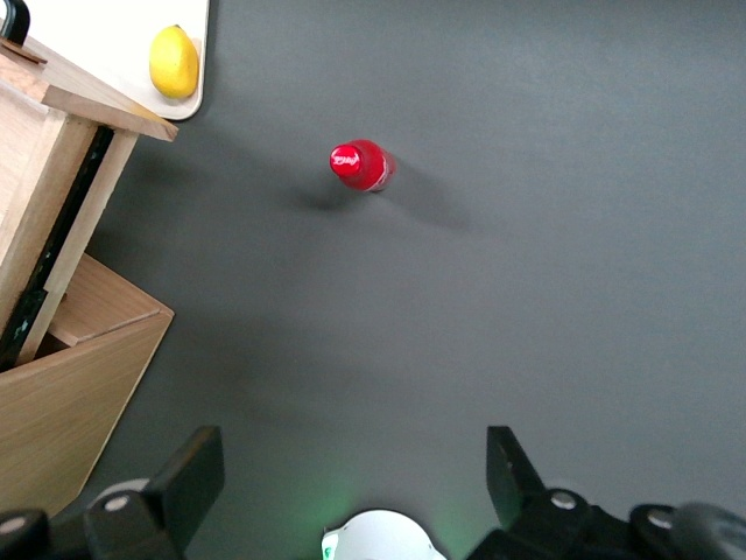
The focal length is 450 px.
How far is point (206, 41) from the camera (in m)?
0.564
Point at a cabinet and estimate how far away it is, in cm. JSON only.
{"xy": [70, 385], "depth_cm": 48.5}
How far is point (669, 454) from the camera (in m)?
0.599
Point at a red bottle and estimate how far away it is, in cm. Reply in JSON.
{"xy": [361, 165], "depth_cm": 39.1}
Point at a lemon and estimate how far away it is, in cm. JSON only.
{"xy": [174, 61], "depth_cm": 52.8}
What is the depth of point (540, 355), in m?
0.594
